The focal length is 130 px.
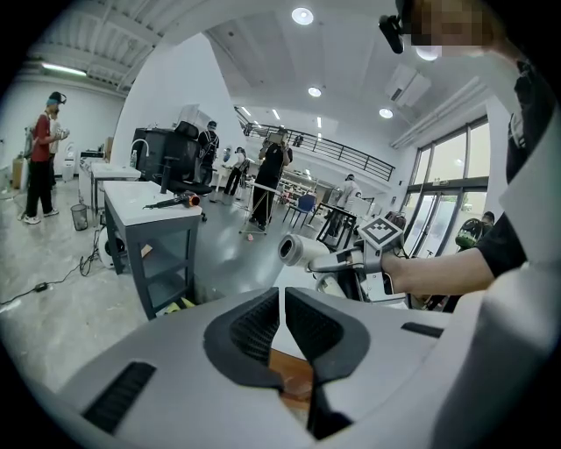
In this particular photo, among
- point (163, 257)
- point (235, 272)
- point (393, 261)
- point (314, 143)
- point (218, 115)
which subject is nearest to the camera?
point (393, 261)

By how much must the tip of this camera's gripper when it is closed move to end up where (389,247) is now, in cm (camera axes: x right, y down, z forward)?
(19.1, -0.9, 8.8)

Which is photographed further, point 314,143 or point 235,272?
point 314,143

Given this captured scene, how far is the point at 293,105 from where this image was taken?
483.8 cm

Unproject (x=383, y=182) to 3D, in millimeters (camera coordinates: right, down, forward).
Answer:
(4192, -1628, 4430)

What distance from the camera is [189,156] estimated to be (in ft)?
4.690

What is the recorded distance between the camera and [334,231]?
9.685 feet

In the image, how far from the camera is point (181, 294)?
71.8cm

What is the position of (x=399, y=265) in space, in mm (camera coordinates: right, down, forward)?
(203, 72, 174)

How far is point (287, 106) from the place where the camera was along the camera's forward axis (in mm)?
4952

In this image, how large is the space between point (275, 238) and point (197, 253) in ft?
3.715

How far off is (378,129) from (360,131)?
2.467 ft

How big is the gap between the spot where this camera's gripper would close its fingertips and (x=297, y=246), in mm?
150

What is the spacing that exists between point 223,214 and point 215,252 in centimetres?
109.7

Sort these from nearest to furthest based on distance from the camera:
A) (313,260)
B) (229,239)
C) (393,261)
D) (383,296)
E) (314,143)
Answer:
(383,296), (393,261), (313,260), (229,239), (314,143)

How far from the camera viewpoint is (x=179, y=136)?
3.984 ft

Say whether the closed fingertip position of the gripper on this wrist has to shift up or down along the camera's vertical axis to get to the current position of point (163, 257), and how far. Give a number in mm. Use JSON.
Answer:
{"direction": "down", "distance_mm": 153}

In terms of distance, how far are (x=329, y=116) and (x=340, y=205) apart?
4.787m

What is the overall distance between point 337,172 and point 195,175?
5.182 metres

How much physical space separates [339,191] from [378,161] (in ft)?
12.053

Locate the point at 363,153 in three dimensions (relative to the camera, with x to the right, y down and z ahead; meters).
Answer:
(3.477, -2.882, 4.607)

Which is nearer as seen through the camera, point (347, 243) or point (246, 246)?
point (246, 246)

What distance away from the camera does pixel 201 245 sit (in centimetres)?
113.0

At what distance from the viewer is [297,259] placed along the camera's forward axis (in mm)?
260

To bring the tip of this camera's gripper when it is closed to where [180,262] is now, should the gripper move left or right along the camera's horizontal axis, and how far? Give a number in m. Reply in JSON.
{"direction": "left", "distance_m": 0.595}

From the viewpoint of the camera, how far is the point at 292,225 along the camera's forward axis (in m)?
2.904

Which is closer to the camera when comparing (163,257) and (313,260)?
(313,260)
